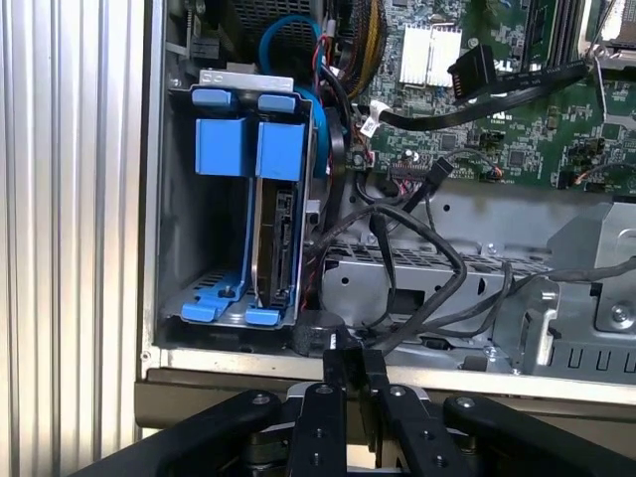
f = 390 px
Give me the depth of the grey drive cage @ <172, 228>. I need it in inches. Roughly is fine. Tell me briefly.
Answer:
Estimated at 8 in.
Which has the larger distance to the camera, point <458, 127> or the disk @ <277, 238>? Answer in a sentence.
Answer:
It would be point <458, 127>.
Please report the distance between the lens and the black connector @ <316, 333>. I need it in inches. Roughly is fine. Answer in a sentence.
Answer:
It's 8 in away.
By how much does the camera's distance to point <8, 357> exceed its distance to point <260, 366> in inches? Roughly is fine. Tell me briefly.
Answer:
About 7 in.
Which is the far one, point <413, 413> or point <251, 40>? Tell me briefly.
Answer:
point <251, 40>
